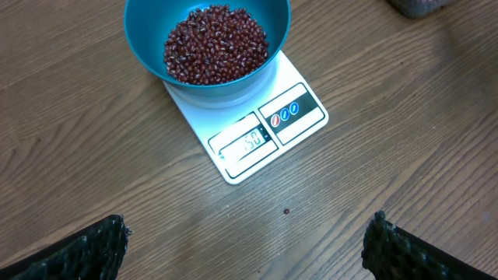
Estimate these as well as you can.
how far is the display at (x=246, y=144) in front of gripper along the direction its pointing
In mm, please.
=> 201 millimetres
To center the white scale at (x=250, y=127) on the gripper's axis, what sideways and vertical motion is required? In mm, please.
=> 1 millimetre right; 48 millimetres down
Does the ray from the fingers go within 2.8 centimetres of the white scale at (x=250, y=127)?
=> no
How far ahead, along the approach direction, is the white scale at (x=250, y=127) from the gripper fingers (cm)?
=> 21.3 centimetres
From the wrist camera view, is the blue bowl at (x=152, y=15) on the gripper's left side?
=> yes
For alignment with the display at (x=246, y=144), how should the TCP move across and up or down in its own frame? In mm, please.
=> 4 millimetres left, 66 millimetres down
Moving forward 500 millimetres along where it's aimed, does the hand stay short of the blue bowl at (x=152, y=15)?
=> no
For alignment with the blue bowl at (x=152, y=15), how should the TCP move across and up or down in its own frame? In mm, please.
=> 109 millimetres left, 74 millimetres up
